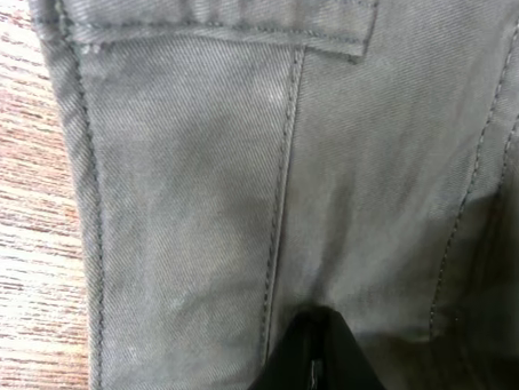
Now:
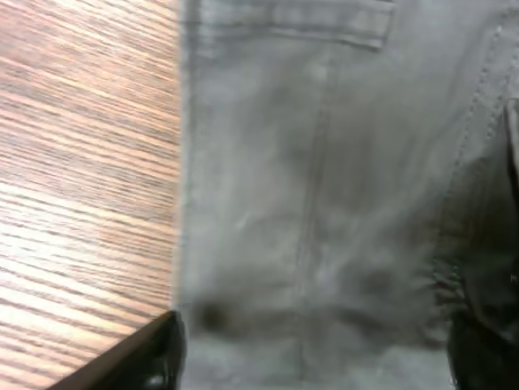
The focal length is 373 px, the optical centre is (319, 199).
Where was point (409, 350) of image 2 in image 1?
out of view
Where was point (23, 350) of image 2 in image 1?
out of view
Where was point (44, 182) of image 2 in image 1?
out of view
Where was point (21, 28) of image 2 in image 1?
out of view
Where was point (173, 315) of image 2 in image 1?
on the gripper
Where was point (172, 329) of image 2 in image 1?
on the gripper
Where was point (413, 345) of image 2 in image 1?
out of view
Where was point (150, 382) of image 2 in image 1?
on the gripper
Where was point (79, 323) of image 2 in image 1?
out of view
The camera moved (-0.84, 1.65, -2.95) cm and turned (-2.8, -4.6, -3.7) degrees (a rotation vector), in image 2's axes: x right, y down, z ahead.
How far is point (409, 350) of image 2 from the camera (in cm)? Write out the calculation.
In image 1: out of view, so can't triangulate
Estimated depth ≈ 13.7 cm
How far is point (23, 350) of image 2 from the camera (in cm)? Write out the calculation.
In image 1: out of view, so can't triangulate
Estimated depth ≈ 12.8 cm
